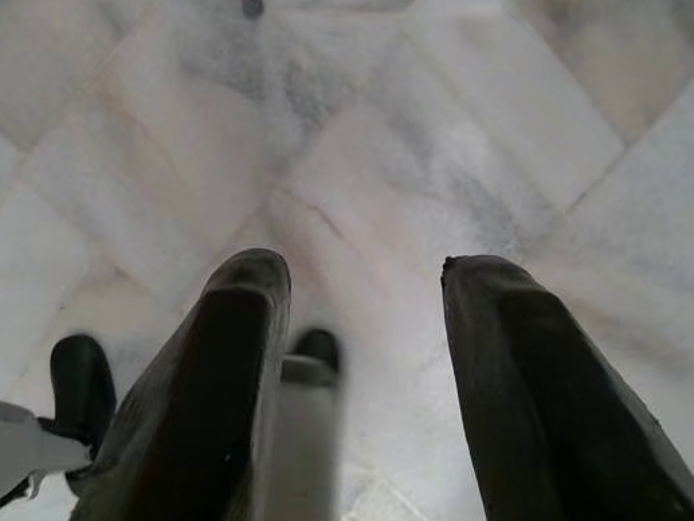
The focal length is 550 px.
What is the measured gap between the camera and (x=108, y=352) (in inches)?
26.07

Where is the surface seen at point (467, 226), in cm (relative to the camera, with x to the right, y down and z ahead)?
(14.7, -4.2, 66.3)

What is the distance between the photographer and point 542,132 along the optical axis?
2.179 feet

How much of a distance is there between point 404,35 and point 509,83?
0.469ft

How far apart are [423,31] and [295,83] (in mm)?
172

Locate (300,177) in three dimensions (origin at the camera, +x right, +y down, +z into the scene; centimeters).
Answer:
(-5.9, -10.2, 66.4)

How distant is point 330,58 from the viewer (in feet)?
2.179

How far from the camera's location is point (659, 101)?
0.666 m

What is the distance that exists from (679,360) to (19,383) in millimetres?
811

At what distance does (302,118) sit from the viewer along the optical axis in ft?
2.178

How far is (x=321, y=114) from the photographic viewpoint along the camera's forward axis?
664 mm

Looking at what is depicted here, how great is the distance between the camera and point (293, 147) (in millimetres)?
664

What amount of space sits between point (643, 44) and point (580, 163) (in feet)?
0.550

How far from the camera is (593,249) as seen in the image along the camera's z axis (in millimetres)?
665

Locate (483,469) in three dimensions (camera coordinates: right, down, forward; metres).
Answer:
(0.019, 0.030, 0.078)

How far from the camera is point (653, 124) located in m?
0.666

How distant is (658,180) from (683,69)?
0.465 ft

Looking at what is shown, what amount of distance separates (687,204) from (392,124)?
37.3cm
